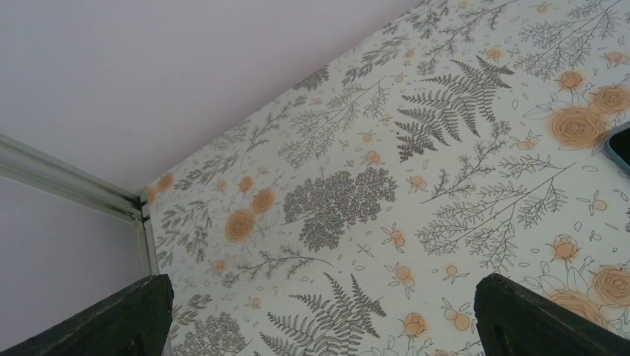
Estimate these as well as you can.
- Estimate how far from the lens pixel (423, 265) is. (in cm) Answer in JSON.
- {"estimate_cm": 29.5}
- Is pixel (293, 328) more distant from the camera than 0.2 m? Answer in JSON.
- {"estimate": true}
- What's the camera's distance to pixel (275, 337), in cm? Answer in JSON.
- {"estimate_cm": 31.4}
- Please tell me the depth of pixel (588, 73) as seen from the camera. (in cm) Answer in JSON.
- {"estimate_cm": 31.5}
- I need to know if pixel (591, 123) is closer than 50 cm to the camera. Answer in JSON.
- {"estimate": true}
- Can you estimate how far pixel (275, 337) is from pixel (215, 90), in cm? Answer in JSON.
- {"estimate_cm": 31.0}
